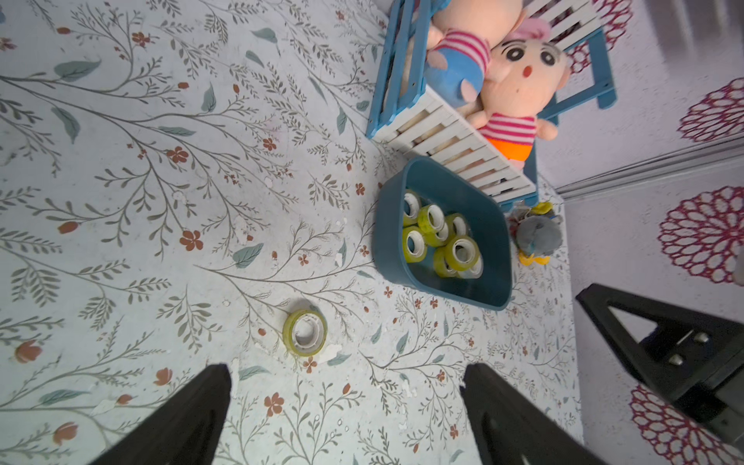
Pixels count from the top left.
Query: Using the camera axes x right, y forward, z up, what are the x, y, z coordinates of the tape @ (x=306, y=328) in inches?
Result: (-2.0, 11.1, -3.9)
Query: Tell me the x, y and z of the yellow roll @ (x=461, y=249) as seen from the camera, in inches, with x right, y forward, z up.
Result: (6.8, 16.4, -1.1)
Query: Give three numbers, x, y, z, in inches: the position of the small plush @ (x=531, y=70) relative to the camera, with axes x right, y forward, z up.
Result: (10.0, 14.7, 8.5)
